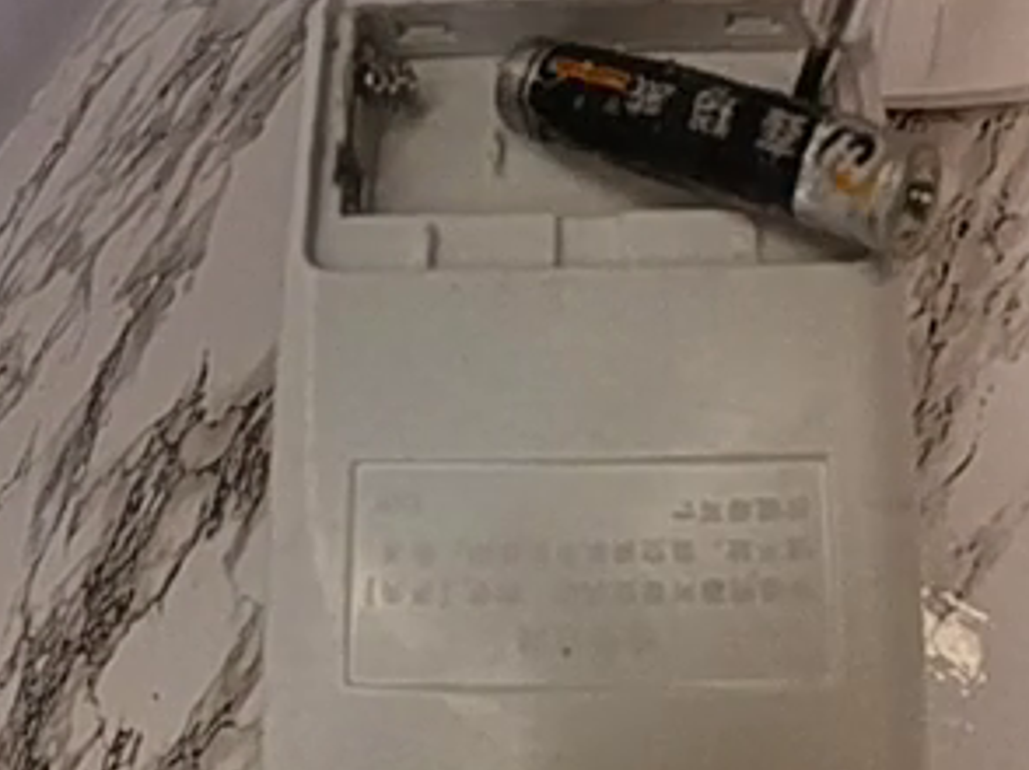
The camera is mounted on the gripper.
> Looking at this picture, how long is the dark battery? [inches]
1.7 inches.
